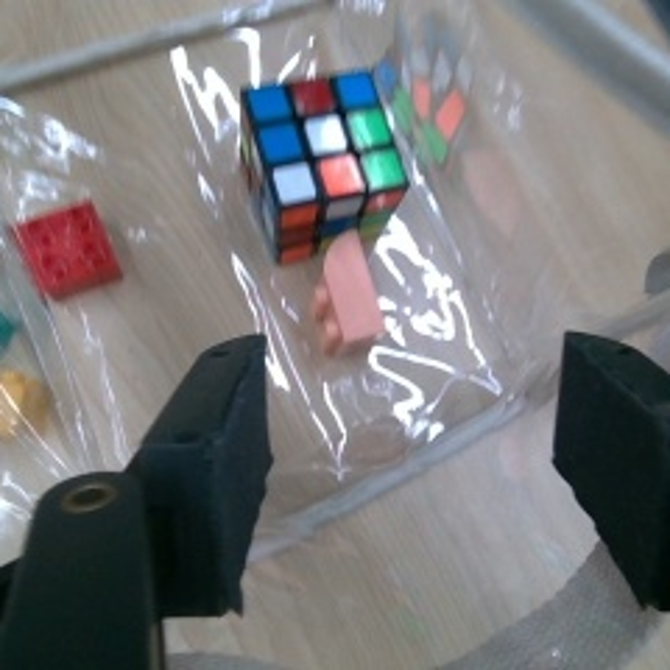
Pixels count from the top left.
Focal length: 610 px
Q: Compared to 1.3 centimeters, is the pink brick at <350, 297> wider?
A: yes
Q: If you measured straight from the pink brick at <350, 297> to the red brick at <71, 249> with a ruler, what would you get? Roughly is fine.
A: 12 centimeters
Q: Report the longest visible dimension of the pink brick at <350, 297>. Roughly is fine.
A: 4 centimeters
